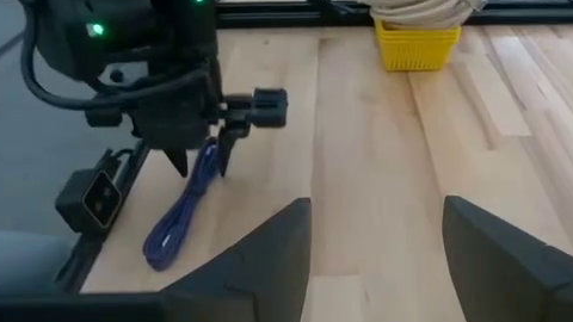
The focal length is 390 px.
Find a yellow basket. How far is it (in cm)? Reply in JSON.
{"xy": [414, 49], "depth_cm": 56.3}
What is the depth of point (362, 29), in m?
0.70
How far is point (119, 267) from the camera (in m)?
0.35
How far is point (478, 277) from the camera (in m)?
0.08
